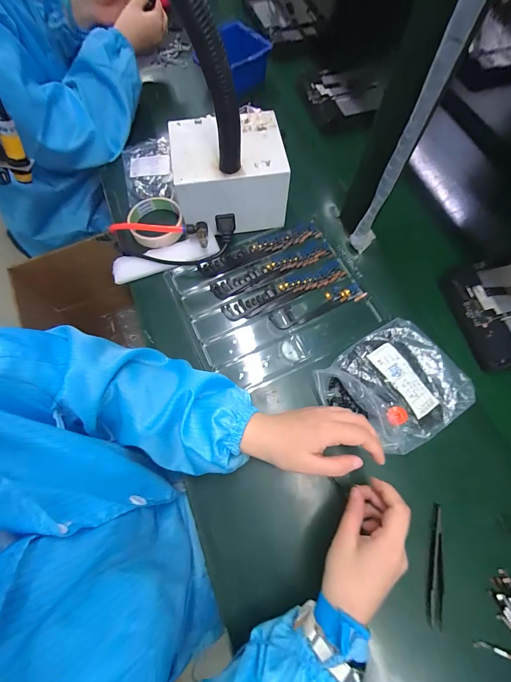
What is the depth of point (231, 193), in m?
0.40
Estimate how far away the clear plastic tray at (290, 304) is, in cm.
44.0
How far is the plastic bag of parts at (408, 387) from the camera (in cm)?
37.4
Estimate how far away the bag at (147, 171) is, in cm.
53.2
